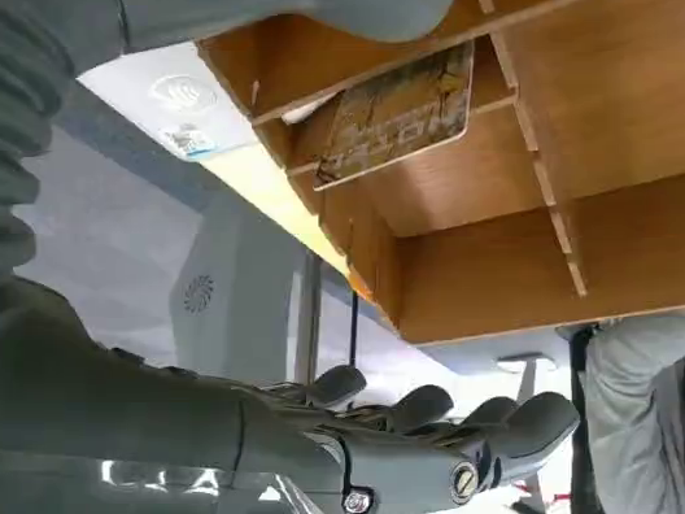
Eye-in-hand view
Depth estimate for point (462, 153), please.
Looks like 26 cm.

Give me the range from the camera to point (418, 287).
Looks like 30 cm.

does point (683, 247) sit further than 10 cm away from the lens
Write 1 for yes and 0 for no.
1

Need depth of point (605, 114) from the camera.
I'd estimate 23 cm.

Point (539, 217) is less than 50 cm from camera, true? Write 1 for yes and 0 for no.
1

